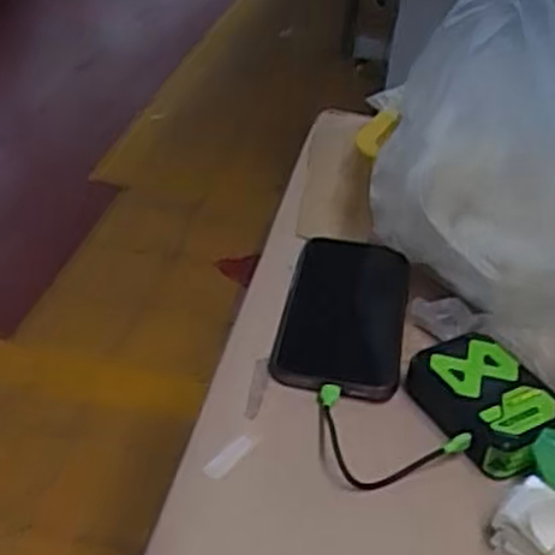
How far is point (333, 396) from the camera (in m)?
0.498
